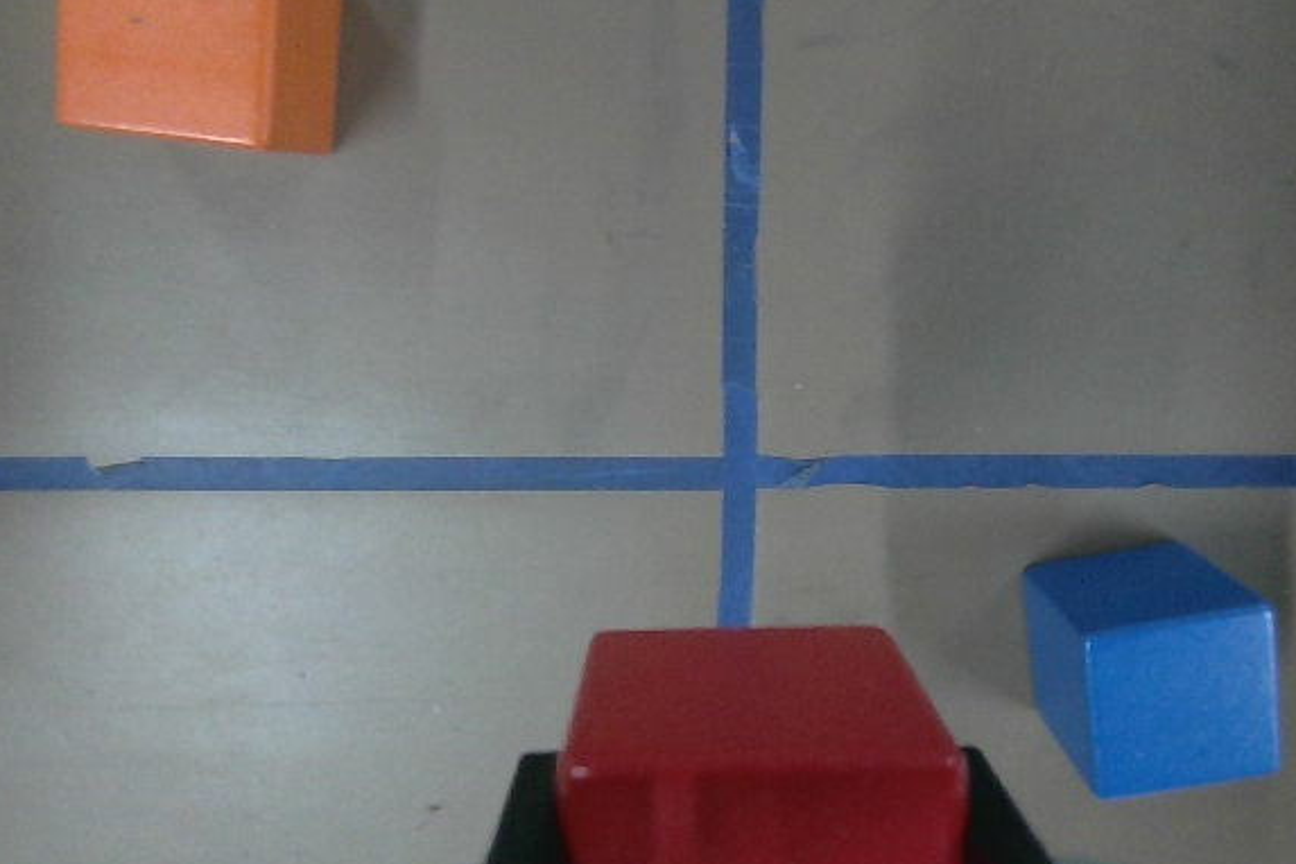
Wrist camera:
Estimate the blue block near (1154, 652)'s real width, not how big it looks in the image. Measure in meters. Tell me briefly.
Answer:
0.066 metres
